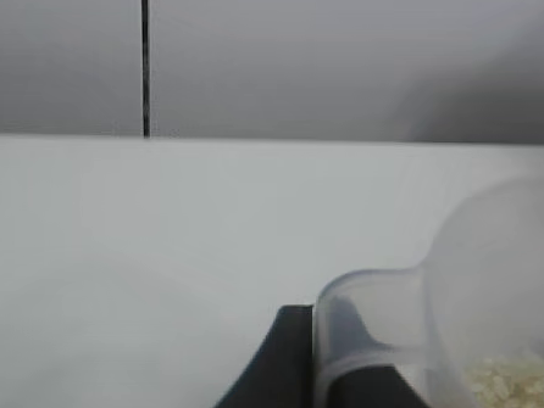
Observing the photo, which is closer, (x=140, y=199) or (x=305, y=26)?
(x=140, y=199)

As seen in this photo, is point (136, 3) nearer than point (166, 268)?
No

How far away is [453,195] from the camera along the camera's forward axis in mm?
331

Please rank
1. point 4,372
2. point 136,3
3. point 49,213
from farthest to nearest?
point 136,3
point 49,213
point 4,372

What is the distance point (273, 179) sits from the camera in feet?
1.071

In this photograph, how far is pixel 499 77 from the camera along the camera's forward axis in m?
0.432

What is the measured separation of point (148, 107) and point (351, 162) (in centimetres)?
14.8

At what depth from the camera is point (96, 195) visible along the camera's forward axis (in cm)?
30.4

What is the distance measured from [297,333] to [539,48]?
1.261ft

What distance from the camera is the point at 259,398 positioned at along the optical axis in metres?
0.086

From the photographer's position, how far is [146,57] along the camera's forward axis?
15.42 inches

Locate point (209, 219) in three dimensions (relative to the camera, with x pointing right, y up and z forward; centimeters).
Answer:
(-2.9, -0.7, 29.8)

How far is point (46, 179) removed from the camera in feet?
1.014

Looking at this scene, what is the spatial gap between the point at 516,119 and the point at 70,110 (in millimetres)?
312

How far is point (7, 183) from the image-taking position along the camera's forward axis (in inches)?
12.01

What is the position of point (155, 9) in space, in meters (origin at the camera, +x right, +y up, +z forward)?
(-0.067, 0.113, 0.372)

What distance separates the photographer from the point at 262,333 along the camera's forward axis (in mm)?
248

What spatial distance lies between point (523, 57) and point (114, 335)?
331 mm

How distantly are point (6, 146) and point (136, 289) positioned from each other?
0.119 metres

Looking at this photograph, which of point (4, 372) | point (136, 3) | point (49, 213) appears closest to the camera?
point (4, 372)

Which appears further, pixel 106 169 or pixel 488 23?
pixel 488 23

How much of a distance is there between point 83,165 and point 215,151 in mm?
66

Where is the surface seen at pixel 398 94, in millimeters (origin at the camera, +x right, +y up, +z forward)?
(87, 76, 430)
